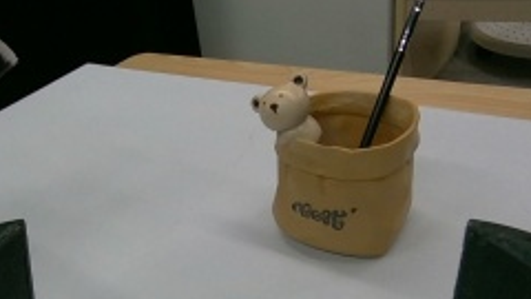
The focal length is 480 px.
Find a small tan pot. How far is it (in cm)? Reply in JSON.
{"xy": [344, 182], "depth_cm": 25.4}
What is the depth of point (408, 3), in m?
1.36
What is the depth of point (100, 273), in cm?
32.3
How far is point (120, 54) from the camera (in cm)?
166.6
